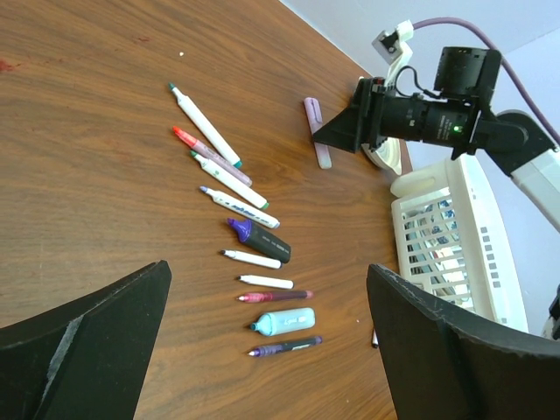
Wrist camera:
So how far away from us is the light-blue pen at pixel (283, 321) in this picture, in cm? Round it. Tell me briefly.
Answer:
The light-blue pen at pixel (283, 321) sits 37cm from the camera.
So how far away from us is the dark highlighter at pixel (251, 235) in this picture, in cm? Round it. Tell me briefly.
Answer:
The dark highlighter at pixel (251, 235) sits 36cm from the camera.
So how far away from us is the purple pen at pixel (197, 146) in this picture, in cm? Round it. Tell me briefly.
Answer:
The purple pen at pixel (197, 146) sits 35cm from the camera.
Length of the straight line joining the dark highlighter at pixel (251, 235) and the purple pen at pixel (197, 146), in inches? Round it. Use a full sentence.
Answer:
Taking depth into account, the dark highlighter at pixel (251, 235) and the purple pen at pixel (197, 146) are 4in apart.
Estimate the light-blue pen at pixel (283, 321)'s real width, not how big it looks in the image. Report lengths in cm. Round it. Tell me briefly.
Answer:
For the light-blue pen at pixel (283, 321), the width is 2cm.
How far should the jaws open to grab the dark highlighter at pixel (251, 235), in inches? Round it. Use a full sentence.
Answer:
To fit around the dark highlighter at pixel (251, 235), the fingers should spread 1in.
